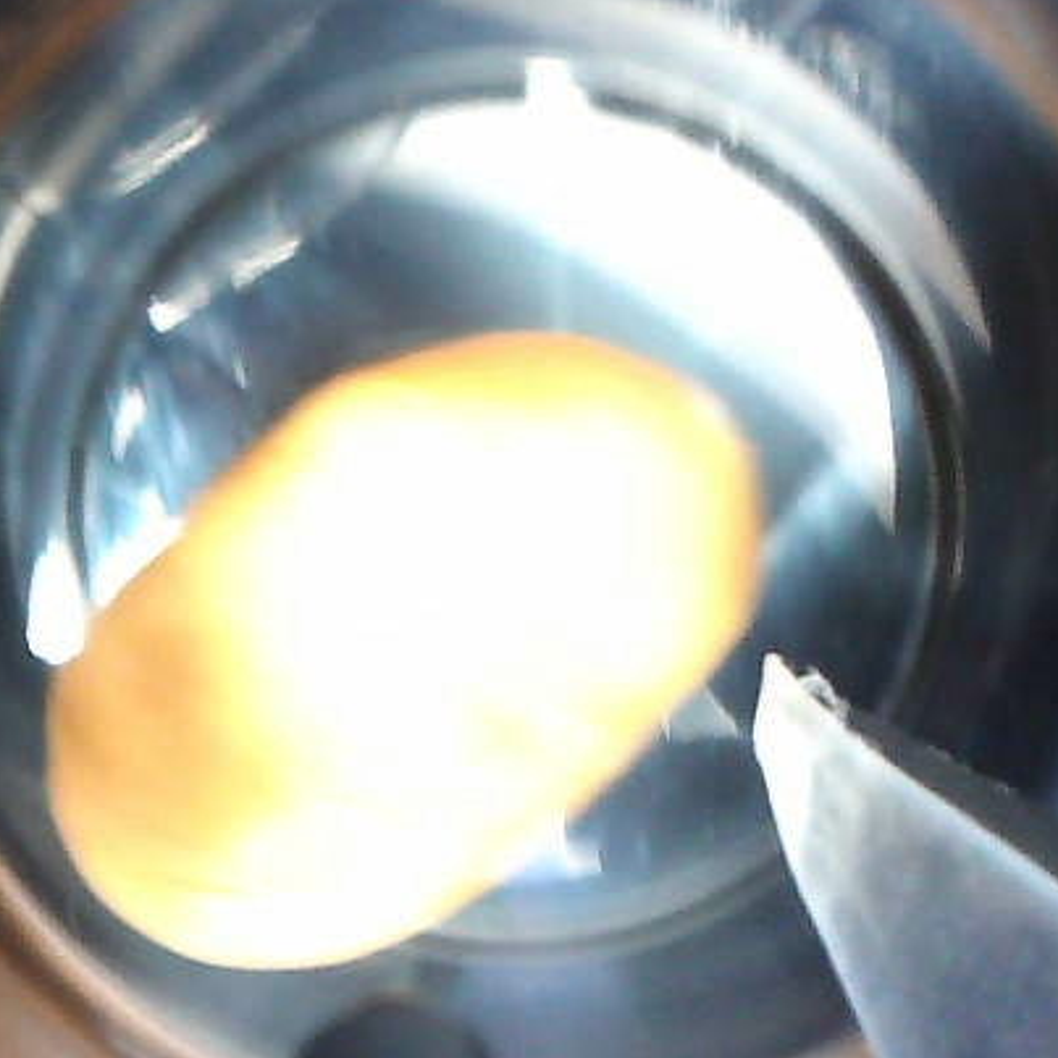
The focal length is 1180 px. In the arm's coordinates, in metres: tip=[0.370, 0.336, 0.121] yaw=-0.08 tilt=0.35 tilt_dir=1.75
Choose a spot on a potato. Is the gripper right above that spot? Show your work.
Potato: pixel (447, 597)
Spot straight below the gripper: (387, 752)
Gap right in the picture ≈ 0.006 m
Gap up in the picture ≈ 0.017 m
Picture right, in the arm's axes = (cos(yaw), sin(yaw)) = (cos(-0.08), sin(-0.08)) = (0.997, -0.080)
Picture up, in the arm's axes = (-sin(yaw), cos(yaw)) = (0.080, 0.997)
Move = gap right * picture right + gap up * picture up = 0.006 * (0.997, -0.080) + 0.017 * (0.080, 0.997) = (0.007, 0.016) m
New position = tip + move = (0.370, 0.336) + (0.007, 0.016) = (0.377, 0.352) m
Distance to move = sqrt(0.007^2 + 0.016^2) = 0.017 m
Lined up (within 0.02 m)? 0.017 < 0.02, so yes
